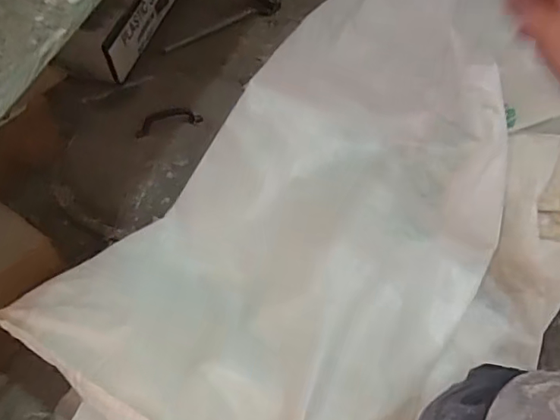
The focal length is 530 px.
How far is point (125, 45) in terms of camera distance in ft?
3.50

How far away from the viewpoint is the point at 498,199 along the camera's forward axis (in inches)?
28.03

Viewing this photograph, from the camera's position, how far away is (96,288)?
0.58 metres

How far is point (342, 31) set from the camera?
662 mm

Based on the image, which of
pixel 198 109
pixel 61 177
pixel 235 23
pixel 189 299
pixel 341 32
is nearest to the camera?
pixel 189 299

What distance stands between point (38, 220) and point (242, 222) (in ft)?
1.34

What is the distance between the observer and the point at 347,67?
2.247 ft

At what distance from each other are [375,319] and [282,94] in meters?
0.32

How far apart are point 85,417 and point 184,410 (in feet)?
0.30

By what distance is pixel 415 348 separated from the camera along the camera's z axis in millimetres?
588

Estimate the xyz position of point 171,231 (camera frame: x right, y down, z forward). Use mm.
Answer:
(-136, 27, 662)

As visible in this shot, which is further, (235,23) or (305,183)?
(235,23)

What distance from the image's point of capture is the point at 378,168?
2.309ft

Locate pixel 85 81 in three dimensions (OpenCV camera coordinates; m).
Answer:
(-0.402, -0.266, 1.087)

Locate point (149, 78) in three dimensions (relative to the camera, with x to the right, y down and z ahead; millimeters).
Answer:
(-269, -270, 1079)

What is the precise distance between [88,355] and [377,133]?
449mm

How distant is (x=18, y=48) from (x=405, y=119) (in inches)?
21.78

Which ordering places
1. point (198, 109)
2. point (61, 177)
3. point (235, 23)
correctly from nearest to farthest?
point (61, 177) < point (198, 109) < point (235, 23)

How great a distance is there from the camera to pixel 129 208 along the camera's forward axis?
0.86 meters

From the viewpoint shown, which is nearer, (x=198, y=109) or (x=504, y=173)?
(x=504, y=173)

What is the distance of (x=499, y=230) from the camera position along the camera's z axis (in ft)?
2.32

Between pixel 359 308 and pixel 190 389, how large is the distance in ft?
0.67

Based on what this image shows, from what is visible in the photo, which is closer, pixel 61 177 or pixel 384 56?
pixel 384 56
